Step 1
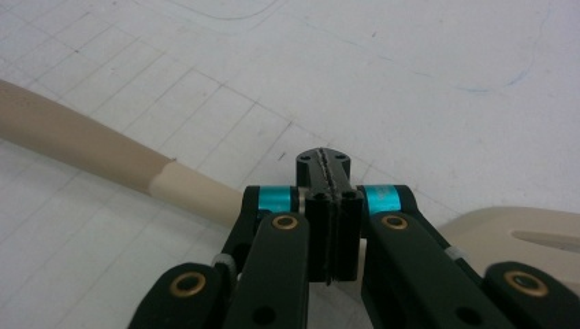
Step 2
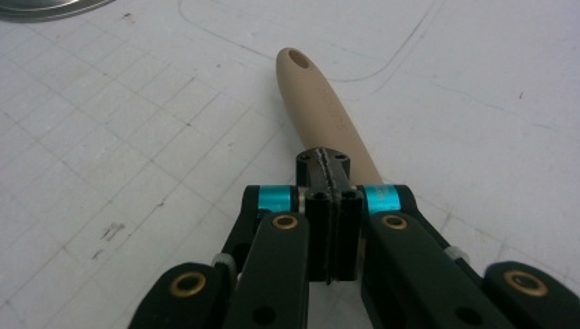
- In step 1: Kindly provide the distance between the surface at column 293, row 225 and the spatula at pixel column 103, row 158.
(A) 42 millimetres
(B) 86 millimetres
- B
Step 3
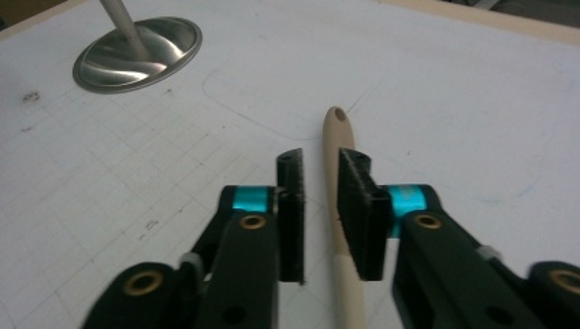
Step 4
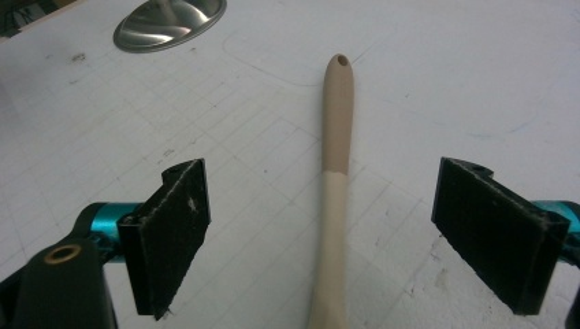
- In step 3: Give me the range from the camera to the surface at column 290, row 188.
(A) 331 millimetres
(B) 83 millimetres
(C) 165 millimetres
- B
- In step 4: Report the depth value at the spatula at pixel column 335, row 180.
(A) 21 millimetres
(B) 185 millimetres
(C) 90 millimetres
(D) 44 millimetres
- B
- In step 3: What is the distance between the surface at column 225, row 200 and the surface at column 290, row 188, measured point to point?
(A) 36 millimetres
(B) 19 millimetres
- B
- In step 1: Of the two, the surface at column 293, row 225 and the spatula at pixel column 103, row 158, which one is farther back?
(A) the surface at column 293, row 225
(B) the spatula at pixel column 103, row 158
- B
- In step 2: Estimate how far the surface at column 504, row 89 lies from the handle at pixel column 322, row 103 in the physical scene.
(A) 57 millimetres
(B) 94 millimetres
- B
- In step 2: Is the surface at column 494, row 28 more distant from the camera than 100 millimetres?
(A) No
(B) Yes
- B
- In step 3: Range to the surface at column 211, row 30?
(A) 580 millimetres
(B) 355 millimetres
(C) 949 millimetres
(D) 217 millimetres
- B
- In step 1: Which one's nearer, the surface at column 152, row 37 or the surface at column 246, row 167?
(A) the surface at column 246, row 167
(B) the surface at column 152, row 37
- A
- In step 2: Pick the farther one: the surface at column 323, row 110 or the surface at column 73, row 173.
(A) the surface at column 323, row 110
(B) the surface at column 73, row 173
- B
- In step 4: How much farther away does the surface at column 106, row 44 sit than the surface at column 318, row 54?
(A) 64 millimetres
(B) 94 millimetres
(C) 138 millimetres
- B
